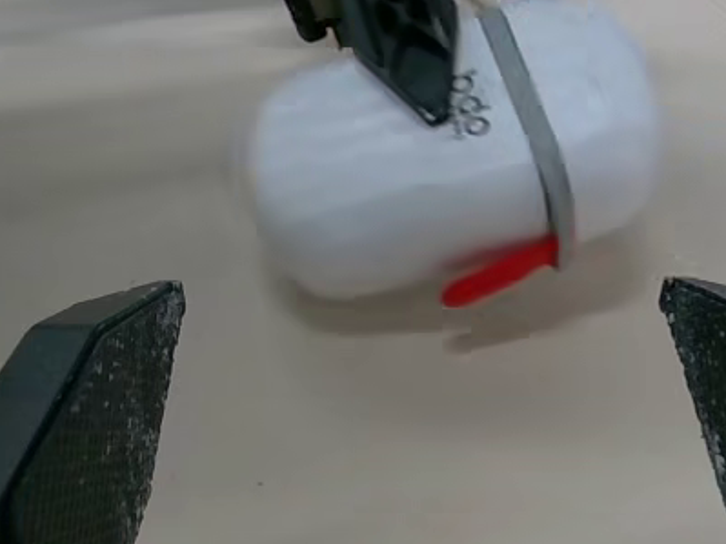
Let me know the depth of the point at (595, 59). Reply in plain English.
The z-distance from the camera to the point at (595, 59) is 17.8 cm.
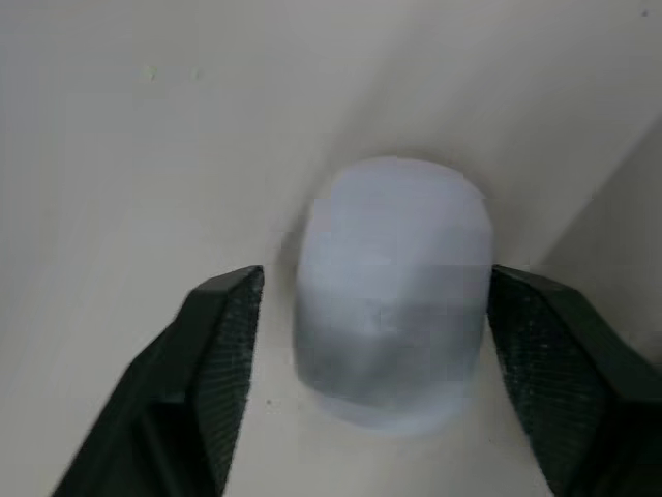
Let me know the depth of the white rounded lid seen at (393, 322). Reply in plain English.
The z-distance from the camera to the white rounded lid seen at (393, 322) is 7.9 cm.
